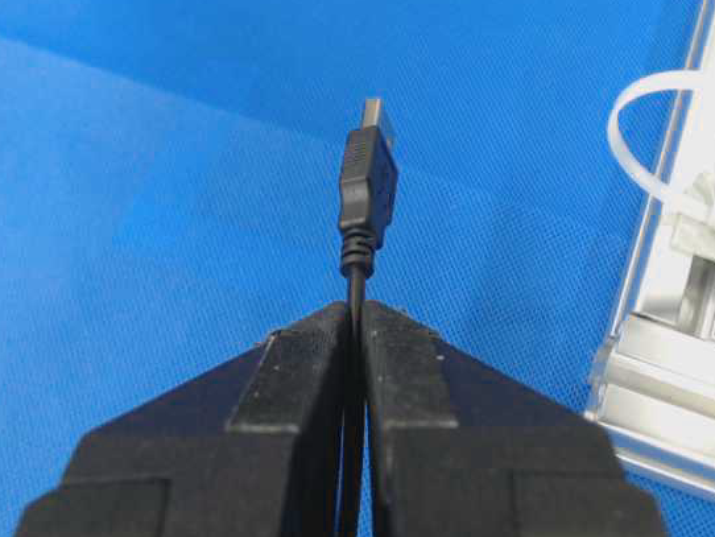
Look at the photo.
1. What's the distance to the point at <145, 152> from the camera position?
about 25.9 centimetres
2. how much farther is the point at <15, 77> compared to the point at <457, 310>
about 3.6 centimetres
3. From where the camera stands, is the point at <669, 426> or the point at <583, 442> closer?
the point at <583, 442>
